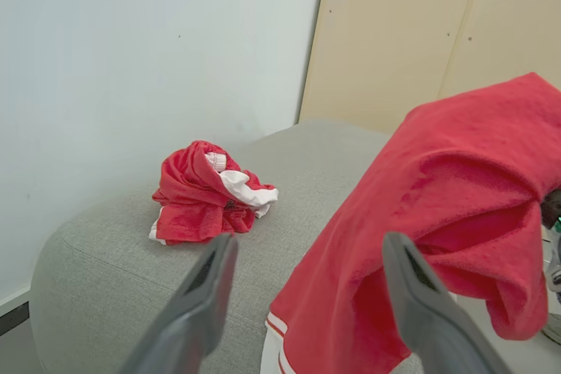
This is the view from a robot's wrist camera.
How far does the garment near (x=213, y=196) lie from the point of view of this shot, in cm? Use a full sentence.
The camera is separated from the garment near (x=213, y=196) by 42.8 cm.
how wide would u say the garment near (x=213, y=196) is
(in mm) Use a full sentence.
From the image, the width of the garment near (x=213, y=196) is estimated at 121 mm.
